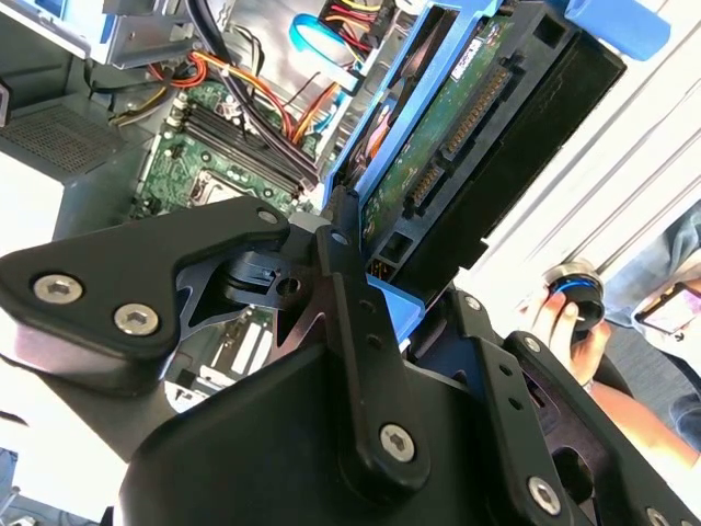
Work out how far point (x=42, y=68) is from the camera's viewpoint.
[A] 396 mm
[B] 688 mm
[A] 396 mm
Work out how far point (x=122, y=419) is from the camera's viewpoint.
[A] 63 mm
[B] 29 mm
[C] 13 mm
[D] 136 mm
[A] 63 mm
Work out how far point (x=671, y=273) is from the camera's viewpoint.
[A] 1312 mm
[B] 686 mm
[B] 686 mm
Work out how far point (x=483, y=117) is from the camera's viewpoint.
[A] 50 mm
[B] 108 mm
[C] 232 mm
[B] 108 mm
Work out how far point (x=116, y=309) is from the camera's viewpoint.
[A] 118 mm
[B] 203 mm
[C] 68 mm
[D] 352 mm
[C] 68 mm
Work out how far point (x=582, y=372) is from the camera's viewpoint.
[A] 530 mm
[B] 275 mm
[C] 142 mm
[A] 530 mm
